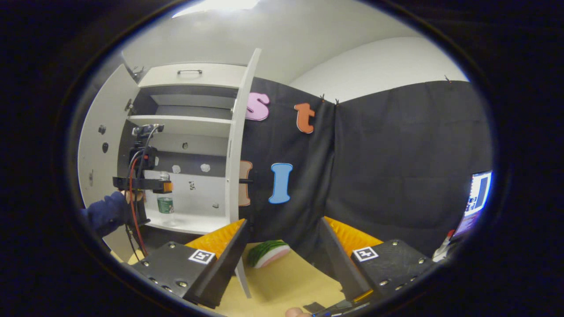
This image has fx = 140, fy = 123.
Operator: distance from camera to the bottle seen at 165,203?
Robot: 33.3 cm
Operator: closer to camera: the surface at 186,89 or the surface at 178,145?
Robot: the surface at 186,89
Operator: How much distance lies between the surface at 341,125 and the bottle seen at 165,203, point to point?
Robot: 124.2 cm
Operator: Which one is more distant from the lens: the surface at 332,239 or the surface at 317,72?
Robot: the surface at 317,72
